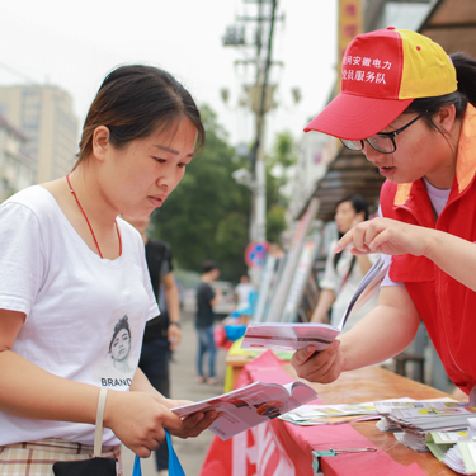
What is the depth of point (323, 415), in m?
1.786
